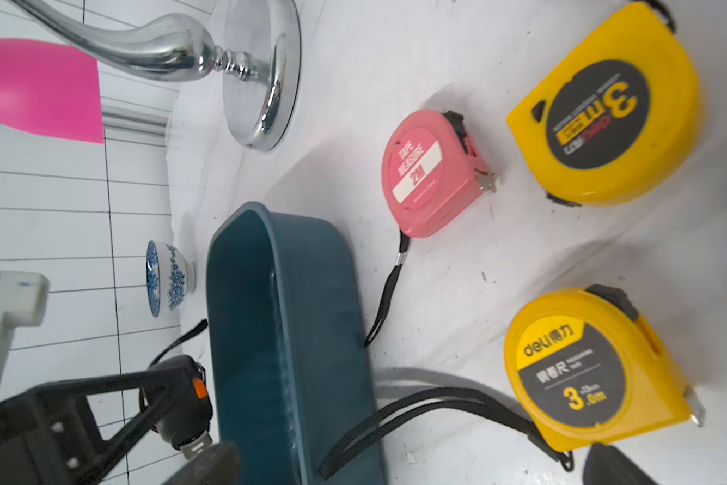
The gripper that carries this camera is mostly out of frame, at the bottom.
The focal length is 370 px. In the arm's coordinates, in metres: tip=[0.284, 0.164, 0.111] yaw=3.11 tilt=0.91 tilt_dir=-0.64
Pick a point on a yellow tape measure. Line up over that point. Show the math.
Yellow tape measure: pixel (591, 370)
Going straight down, the gripper lands at: (545, 396)
Offset right in the picture ≈ 0.018 m
Offset up in the picture ≈ 0.014 m
Picture right, in the arm's axes = (cos(yaw), sin(yaw)) = (cos(3.11), sin(3.11)) = (-1.000, 0.032)
Picture up, in the arm's axes = (-sin(yaw), cos(yaw)) = (-0.032, -1.000)
Move = offset right × picture right + offset up × picture up = 0.018 × (-1.000, 0.032) + 0.014 × (-0.032, -1.000) = (-0.018, -0.013) m
Target = tip + move = (0.284, 0.164) + (-0.018, -0.013) = (0.266, 0.151) m
Length of the move = √((-0.018)² + (-0.013)²) = 0.022 m
Already lined up (within 0.02 m)? 0.022 ≥ 0.02, so no
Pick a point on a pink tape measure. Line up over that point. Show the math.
Pink tape measure: pixel (427, 171)
Going straight down, the gripper lands at: (545, 396)
Offset right in the picture ≈ -0.067 m
Offset up in the picture ≈ 0.094 m
Picture right, in the arm's axes = (cos(yaw), sin(yaw)) = (cos(3.11), sin(3.11)) = (-1.000, 0.032)
Picture up, in the arm's axes = (-sin(yaw), cos(yaw)) = (-0.032, -1.000)
Move = offset right × picture right + offset up × picture up = -0.067 × (-1.000, 0.032) + 0.094 × (-0.032, -1.000) = (0.064, -0.096) m
Target = tip + move = (0.284, 0.164) + (0.064, -0.096) = (0.348, 0.068) m
Length of the move = √(0.064² + (-0.096)²) = 0.115 m
Already lined up (within 0.02 m)? 0.115 ≥ 0.02, so no
